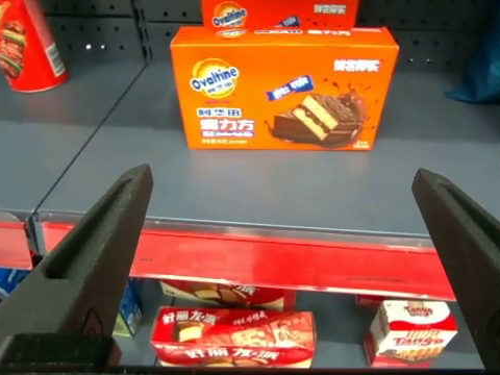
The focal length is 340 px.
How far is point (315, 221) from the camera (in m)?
0.267
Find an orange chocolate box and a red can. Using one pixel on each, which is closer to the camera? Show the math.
Orange chocolate box: at (213, 338), depth ≈ 48.6 cm
Red can: at (10, 22), depth ≈ 35.9 cm
Comparison: 35.9 < 48.6
Answer: red can
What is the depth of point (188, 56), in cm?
27.7
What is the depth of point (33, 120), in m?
0.367
